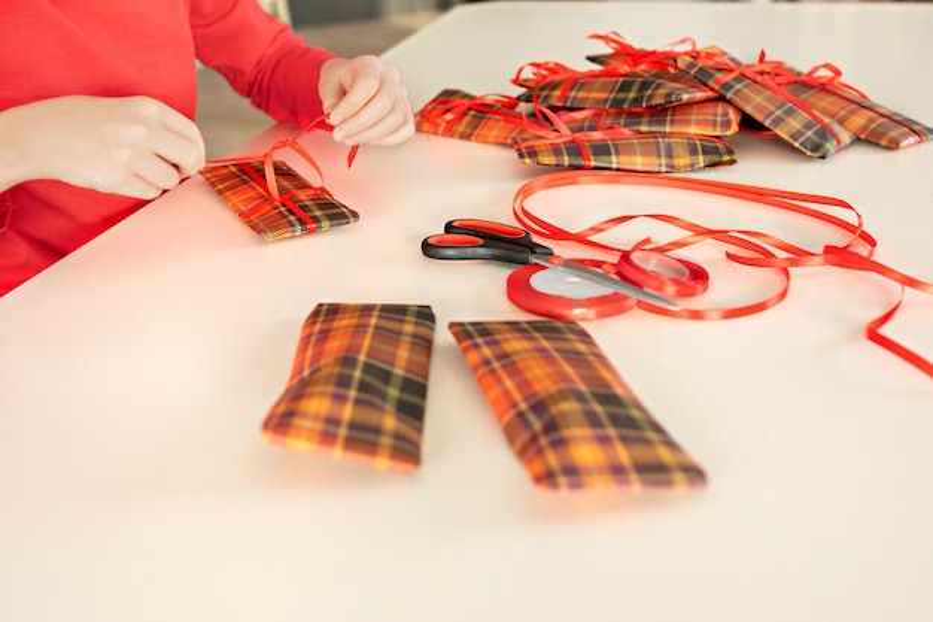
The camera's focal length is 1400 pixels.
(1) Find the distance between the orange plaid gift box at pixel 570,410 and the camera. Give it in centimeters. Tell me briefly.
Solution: 69.0 centimeters, roughly.
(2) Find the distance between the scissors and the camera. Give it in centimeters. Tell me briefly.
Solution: 85.5 centimeters, roughly.
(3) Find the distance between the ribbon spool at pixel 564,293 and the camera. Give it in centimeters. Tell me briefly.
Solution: 81.4 centimeters, roughly.
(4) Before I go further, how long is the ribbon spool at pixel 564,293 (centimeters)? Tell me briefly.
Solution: Around 7.5 centimeters, longest side.
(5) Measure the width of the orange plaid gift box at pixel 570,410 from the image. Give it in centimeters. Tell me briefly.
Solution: Approximately 6.7 centimeters.
